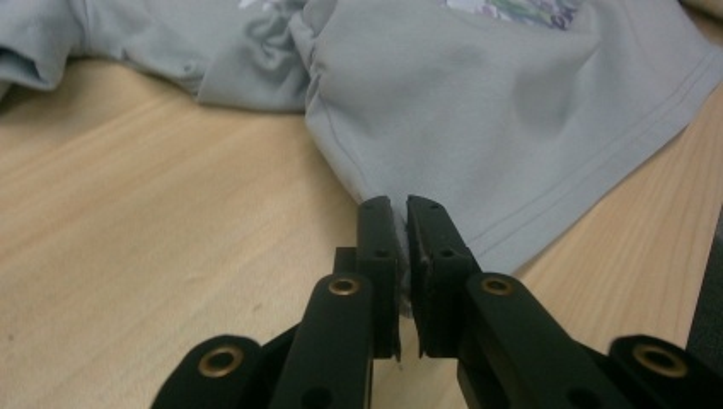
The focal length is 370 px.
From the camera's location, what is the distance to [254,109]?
168mm

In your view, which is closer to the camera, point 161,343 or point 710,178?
point 161,343

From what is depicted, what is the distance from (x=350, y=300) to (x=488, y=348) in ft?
0.081

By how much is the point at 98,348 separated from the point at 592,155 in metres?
0.222

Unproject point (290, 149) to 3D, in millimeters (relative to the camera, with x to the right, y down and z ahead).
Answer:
(-30, -24, 159)

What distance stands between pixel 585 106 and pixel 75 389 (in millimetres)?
252

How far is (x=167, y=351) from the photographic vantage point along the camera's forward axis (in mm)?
108

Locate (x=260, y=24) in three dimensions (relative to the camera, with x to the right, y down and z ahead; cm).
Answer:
(-4.8, -8.7, 17.7)

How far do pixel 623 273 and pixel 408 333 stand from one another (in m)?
0.109

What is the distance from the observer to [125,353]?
0.349 ft

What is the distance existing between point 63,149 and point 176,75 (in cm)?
5.2

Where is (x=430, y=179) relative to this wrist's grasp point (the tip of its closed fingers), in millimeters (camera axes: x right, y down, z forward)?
(17, -16, 33)

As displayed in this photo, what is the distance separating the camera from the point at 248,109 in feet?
0.550

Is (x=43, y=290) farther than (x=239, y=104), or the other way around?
(x=239, y=104)

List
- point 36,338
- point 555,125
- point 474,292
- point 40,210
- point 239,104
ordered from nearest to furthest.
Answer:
1. point 474,292
2. point 36,338
3. point 40,210
4. point 239,104
5. point 555,125

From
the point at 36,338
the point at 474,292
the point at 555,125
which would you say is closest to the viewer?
the point at 474,292

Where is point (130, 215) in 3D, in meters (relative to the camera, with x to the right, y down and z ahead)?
(-0.081, 0.004, 0.130)

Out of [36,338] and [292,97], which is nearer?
[36,338]

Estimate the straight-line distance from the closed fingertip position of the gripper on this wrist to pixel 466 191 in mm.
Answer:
51

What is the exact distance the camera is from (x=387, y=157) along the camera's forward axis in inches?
5.72

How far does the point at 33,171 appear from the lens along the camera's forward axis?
132mm

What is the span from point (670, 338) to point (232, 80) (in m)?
0.206

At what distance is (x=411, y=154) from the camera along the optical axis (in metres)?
0.149

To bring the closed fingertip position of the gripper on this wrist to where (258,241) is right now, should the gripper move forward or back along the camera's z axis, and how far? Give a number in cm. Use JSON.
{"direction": "forward", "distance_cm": 2.1}

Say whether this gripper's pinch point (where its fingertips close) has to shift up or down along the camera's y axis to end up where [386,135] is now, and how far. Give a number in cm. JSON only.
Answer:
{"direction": "up", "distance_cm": 3.4}

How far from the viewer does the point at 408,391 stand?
0.371 feet

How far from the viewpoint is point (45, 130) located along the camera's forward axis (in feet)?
0.467
